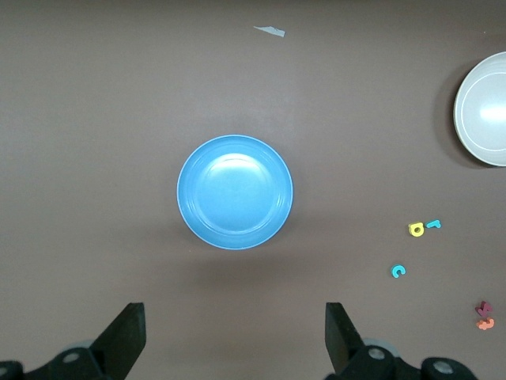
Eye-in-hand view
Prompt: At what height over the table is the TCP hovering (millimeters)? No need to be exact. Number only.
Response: 388

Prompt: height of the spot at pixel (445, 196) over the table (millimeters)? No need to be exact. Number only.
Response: 0

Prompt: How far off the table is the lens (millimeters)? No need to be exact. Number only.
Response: 546

